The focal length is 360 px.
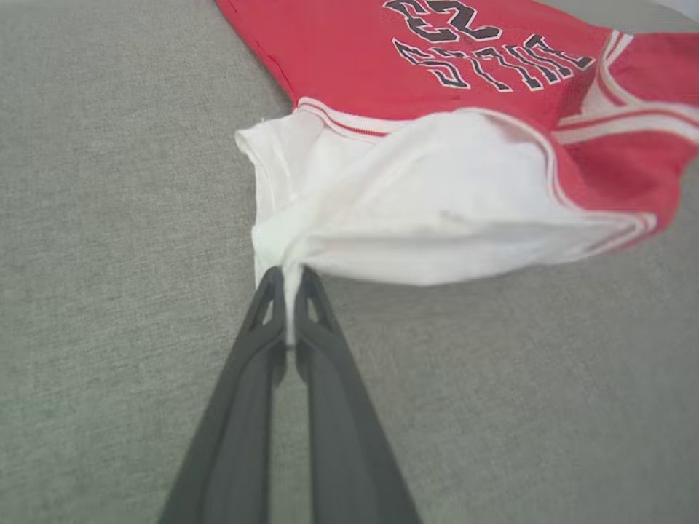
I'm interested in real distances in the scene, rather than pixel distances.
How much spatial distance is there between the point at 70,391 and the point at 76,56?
0.215 m

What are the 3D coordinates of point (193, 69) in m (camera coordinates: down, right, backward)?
(-0.126, -0.102, -0.216)

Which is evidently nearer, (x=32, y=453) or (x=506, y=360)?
(x=32, y=453)

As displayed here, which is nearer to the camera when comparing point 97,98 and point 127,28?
point 97,98

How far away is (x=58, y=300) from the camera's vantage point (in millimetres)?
136

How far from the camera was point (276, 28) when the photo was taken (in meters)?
0.249

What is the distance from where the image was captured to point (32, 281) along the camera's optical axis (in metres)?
0.137

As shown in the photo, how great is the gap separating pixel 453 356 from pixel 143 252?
0.151 m

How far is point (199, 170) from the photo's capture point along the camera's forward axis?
179mm

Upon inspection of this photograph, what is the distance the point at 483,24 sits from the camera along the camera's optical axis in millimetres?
317

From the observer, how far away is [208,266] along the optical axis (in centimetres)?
15.8

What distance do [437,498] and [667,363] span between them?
0.151 metres

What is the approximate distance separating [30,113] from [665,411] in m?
0.379

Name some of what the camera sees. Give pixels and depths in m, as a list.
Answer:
- garment [426,196]: 0.143 m

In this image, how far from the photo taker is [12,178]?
154 millimetres

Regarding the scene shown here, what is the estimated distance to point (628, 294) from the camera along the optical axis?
0.698ft

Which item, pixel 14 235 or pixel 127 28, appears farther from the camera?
pixel 127 28

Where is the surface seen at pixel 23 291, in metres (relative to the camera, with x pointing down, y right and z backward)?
(0.013, -0.140, -0.134)
